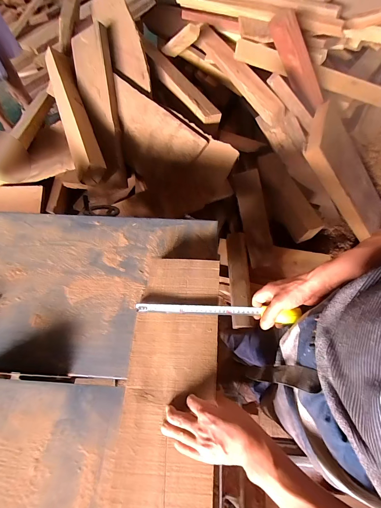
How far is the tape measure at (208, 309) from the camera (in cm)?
54.4
